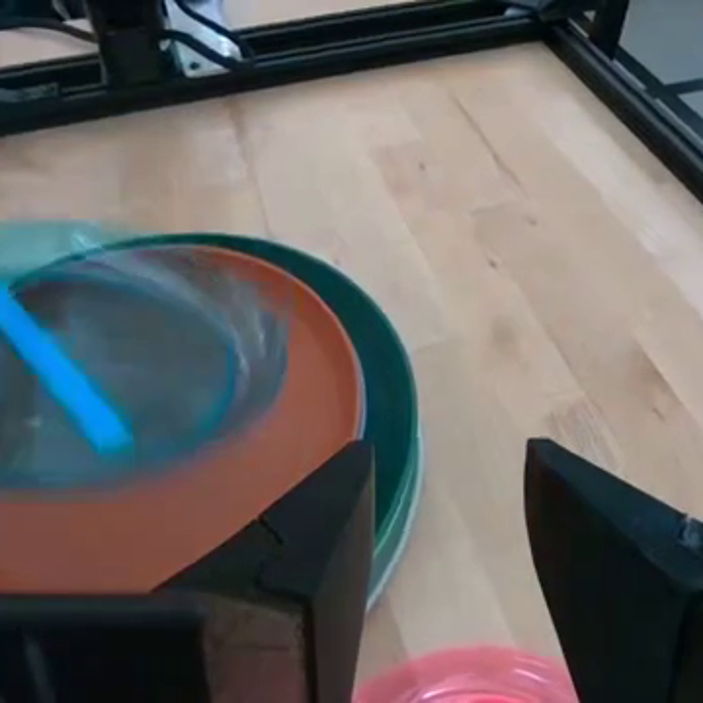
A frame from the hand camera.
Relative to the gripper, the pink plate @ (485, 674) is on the right.
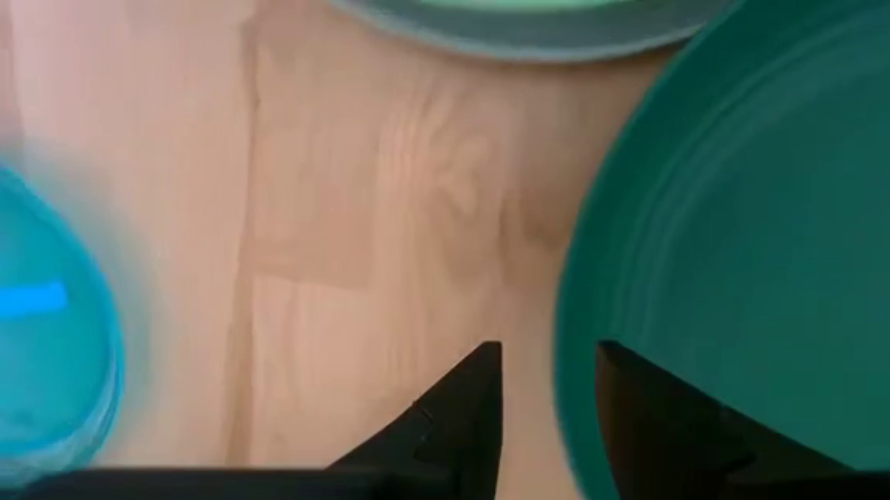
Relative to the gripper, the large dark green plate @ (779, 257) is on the right.
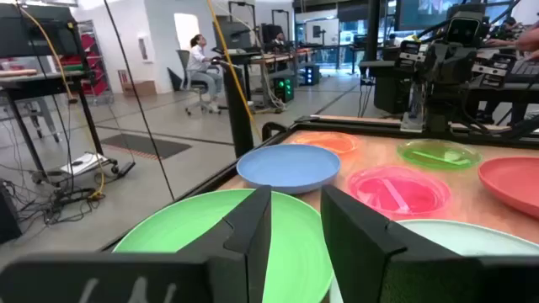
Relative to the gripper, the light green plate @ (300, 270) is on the right.
